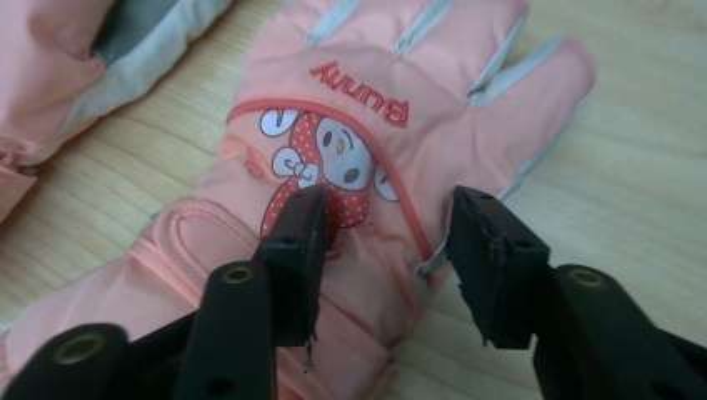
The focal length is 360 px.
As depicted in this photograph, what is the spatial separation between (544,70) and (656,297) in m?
0.096

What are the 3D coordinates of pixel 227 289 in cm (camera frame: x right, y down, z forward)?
(-2.2, 1.6, 6.3)

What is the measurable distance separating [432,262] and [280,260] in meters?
0.052

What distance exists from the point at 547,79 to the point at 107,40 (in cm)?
15.6

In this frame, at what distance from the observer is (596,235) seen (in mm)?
142

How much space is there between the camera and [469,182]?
11.1 cm

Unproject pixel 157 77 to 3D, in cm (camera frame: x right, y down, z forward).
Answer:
(-8.1, -5.1, 15.0)

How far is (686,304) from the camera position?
136 mm

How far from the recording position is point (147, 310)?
0.087 m

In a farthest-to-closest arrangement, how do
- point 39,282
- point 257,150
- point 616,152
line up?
point 616,152 > point 39,282 > point 257,150

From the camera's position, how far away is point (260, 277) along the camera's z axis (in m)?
0.066

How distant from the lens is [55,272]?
132mm

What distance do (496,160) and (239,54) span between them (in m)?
0.118

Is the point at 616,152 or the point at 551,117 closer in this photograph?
the point at 551,117

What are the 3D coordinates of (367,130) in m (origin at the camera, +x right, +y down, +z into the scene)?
(0.004, -0.019, 0.101)

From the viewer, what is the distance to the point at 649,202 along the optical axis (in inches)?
5.74

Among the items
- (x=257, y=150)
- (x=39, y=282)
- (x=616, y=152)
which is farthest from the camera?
(x=616, y=152)

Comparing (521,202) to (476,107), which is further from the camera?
(521,202)

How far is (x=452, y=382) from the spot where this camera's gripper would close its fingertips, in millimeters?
63

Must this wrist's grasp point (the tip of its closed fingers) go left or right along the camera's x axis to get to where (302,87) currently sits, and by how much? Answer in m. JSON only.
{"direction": "left", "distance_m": 0.024}

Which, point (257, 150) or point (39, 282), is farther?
point (39, 282)

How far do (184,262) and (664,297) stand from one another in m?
0.168

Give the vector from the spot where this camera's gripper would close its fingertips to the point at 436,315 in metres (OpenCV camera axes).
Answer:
(0.021, 0.035, 0.017)

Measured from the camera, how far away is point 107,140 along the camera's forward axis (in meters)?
0.147

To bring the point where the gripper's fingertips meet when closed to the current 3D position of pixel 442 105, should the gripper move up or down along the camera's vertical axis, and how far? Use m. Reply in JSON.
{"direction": "up", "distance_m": 0.036}

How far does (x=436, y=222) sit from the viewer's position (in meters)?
0.106

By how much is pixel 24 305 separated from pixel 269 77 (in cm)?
11.9
